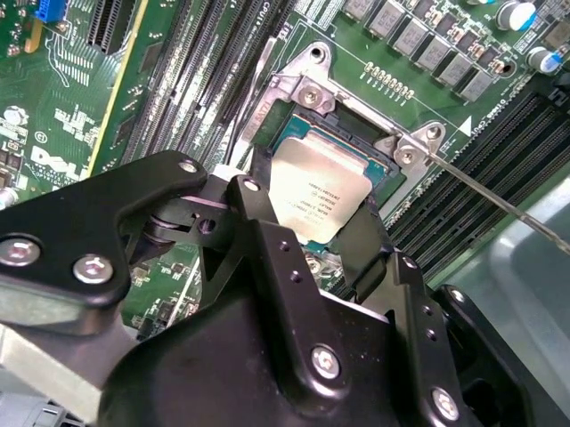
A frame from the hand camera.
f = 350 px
i need the depth for the cpu at column 319, row 188
[cm] Roughly is fine. Digits only.
15
What depth does the camera see the point at column 320, row 39 at in cm? Roughly is fine. Digits only.
12
Estimate the real-world distance between the point at column 550, row 155 and the cpu at column 319, row 188. [cm] Roughly is fine. Digits only.
10
The point at column 273, row 248 is it farther from camera than the point at column 227, row 76?
No.
Compute the depth of the point at column 318, row 325 in camera coordinates. [cm] Roughly is fine. Digits only.
7
What's the depth to the point at column 268, row 157 in cm? Roughly is fine. Digits only.
14
Looking at this photo, what's the depth of the point at column 550, row 155 in cm? Roughly is fine. Digits only.
14
The point at column 268, row 157 to the point at column 320, row 39, how far in cm? Roughly is fine. Digits only.
5
